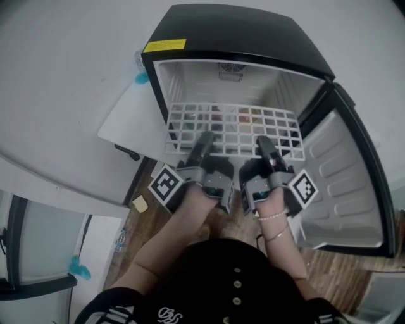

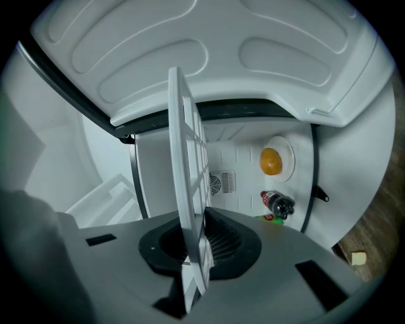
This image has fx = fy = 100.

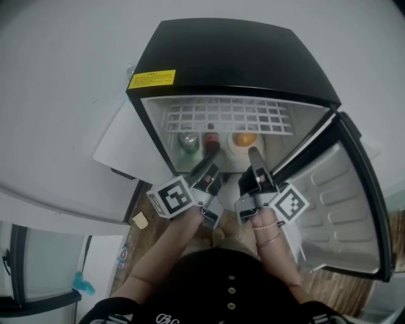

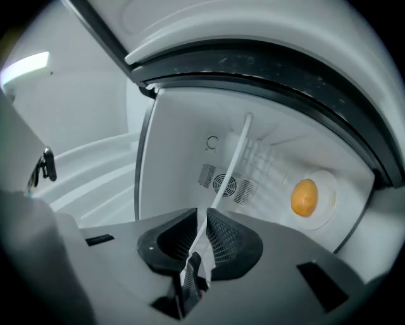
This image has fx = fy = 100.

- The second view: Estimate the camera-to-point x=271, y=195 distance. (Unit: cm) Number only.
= 25.8
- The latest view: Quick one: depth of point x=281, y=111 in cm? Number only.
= 8.0
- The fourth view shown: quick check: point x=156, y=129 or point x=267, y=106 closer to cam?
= point x=267, y=106
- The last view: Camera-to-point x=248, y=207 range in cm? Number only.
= 29.1
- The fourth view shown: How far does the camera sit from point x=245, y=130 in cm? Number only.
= 12.2
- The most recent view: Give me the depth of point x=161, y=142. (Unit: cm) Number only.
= 18.9
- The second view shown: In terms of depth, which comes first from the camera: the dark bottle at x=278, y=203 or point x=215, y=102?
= point x=215, y=102
